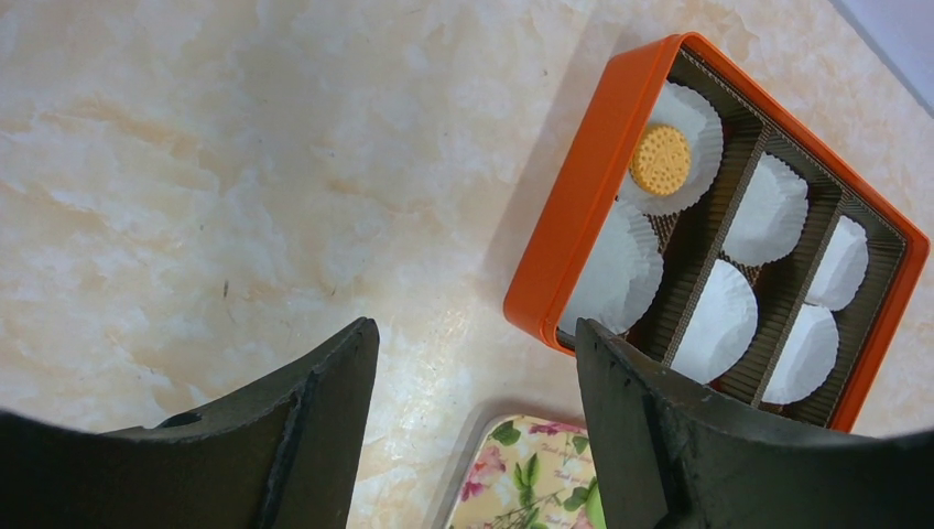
Would the centre of the photo get closer to the orange cookie seen at column 663, row 149 if the orange cookie seen at column 663, row 149 were nudged slightly rightward?
Answer: no
If a hook dragged the orange cookie seen at column 663, row 149 horizontally until it lined up with the picture's centre, would it move right or left?
Answer: left
If you stood in front of the camera looking at it, would the orange box seen at column 679, row 60 be on your left?
Answer: yes
